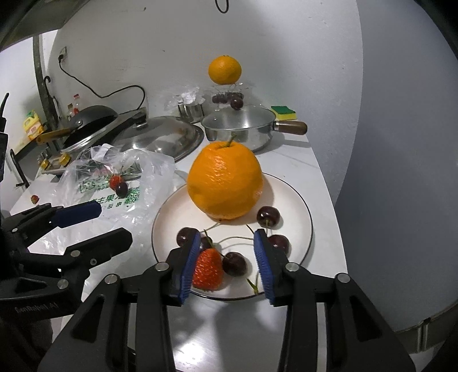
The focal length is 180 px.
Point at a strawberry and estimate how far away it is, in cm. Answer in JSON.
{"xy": [209, 273], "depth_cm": 13.9}
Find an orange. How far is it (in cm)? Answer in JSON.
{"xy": [225, 177], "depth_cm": 17.5}
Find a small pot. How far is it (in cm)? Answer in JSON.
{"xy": [255, 137], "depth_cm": 32.9}
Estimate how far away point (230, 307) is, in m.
0.146
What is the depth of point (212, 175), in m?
0.177
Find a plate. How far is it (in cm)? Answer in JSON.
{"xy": [179, 212], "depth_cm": 23.7}
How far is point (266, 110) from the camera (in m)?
0.381
